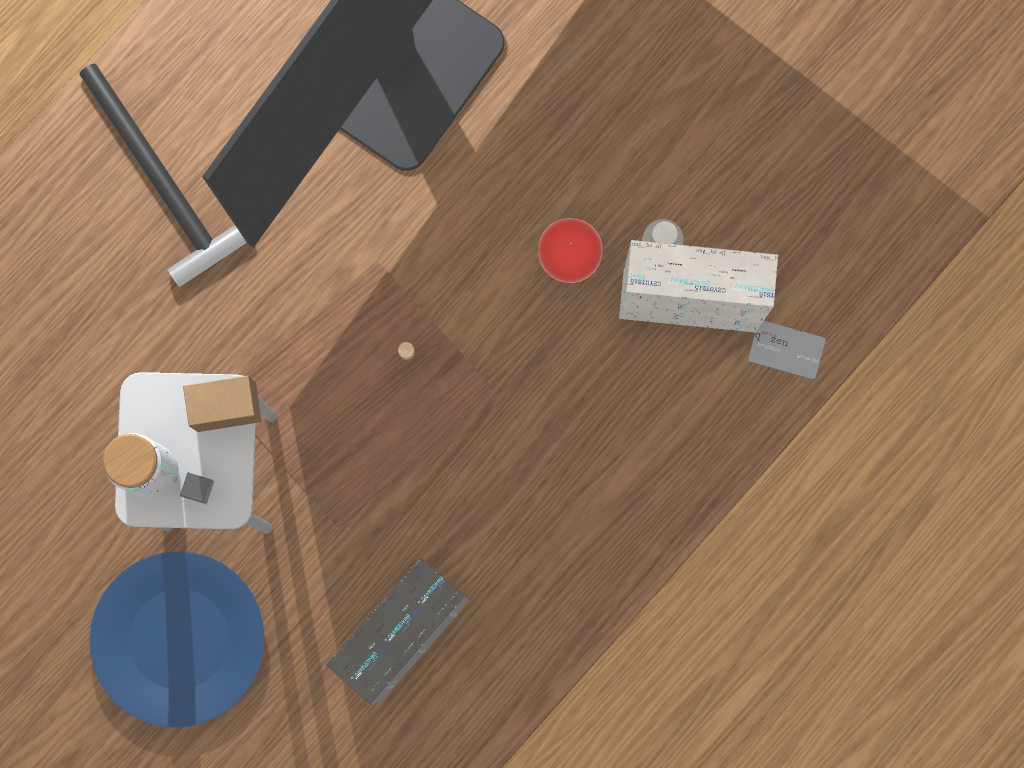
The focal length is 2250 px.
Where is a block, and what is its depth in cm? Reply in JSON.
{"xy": [197, 488], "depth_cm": 246.2}
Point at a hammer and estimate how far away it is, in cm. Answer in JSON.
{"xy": [163, 185], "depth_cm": 279.1}
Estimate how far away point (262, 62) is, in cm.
283.5
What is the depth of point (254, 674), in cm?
272.2
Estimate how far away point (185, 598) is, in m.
2.75
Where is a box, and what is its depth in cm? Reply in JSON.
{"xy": [222, 404], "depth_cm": 243.0}
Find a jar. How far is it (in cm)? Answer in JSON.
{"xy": [140, 466], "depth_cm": 234.6}
